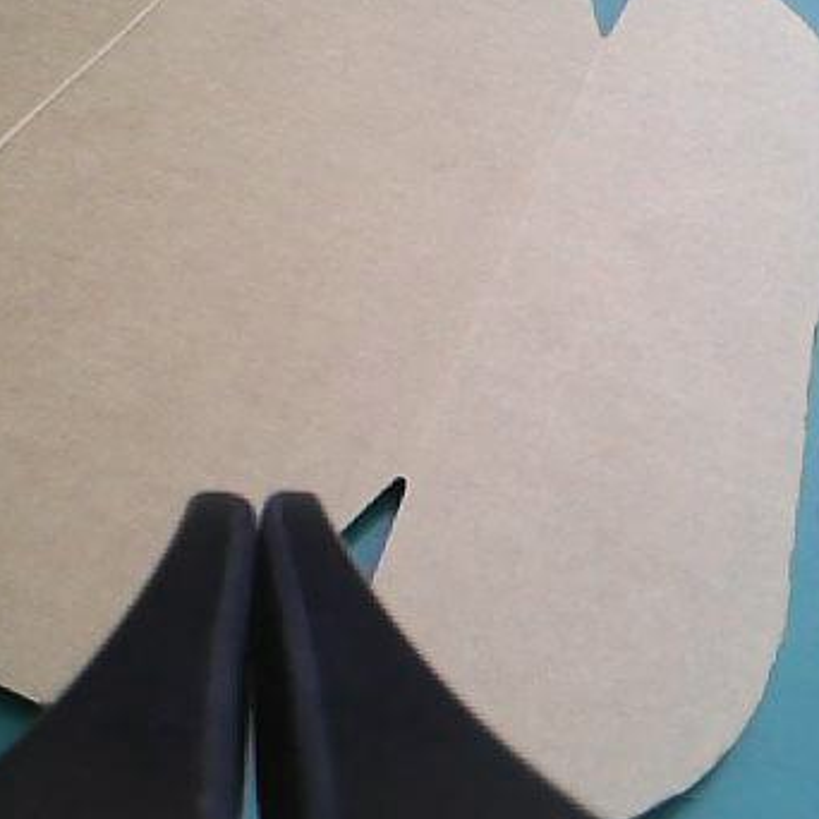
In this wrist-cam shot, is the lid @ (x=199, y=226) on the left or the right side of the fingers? left
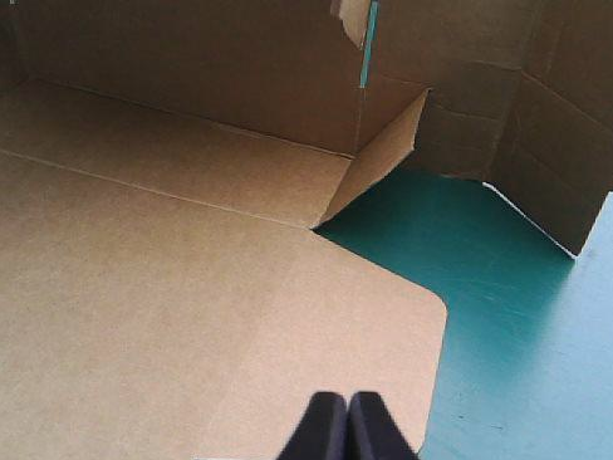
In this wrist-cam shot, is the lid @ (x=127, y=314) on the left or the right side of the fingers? left
